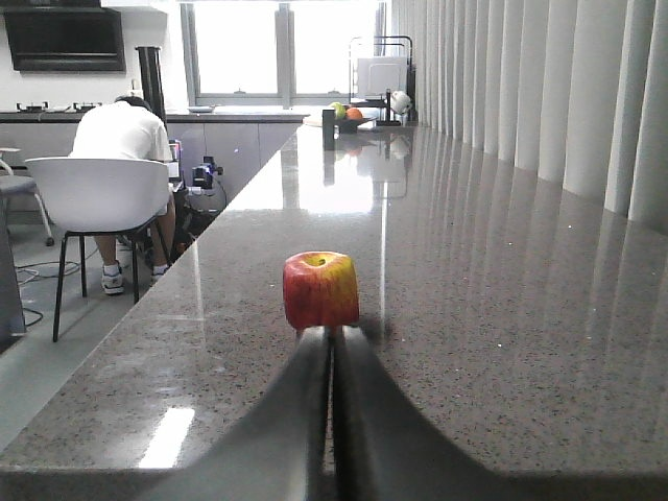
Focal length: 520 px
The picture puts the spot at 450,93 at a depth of 218 cm.
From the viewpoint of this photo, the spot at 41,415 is 34 cm away.
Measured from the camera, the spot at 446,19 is 214 cm away.
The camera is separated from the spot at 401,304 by 51 cm.
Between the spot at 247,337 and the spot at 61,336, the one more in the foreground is the spot at 247,337.
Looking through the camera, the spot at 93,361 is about 41 cm away.
